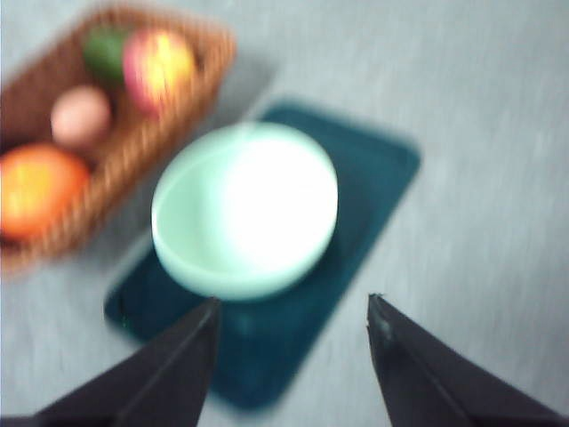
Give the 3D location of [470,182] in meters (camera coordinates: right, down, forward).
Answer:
(0.150, -0.025, 0.340)

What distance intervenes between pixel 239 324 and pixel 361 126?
0.688 ft

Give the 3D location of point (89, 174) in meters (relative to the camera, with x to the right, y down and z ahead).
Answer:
(-0.175, -0.032, 0.349)

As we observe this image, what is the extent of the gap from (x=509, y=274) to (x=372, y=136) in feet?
0.532

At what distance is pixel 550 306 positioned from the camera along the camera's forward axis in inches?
11.16

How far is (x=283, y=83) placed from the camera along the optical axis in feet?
1.403

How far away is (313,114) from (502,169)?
6.92 inches

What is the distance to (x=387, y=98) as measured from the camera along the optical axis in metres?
0.397

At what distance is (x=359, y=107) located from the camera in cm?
39.7

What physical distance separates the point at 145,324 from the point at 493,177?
1.006 feet

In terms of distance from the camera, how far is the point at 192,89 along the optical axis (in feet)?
1.150

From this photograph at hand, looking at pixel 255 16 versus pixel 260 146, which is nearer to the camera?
pixel 260 146

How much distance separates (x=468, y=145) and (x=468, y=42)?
0.136m

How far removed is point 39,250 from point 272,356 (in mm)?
182

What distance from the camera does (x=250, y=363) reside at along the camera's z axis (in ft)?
0.941

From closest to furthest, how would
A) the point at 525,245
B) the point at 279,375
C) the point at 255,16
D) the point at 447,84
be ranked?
the point at 279,375 < the point at 525,245 < the point at 447,84 < the point at 255,16

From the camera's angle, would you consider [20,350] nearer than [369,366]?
No

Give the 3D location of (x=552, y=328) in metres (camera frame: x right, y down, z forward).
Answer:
(0.178, 0.080, 0.276)

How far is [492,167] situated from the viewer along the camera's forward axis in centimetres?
34.4

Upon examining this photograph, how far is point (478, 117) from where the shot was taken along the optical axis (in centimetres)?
37.2

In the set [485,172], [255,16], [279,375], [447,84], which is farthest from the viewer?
[255,16]

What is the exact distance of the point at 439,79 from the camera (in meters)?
0.401

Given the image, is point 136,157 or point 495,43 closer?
point 136,157
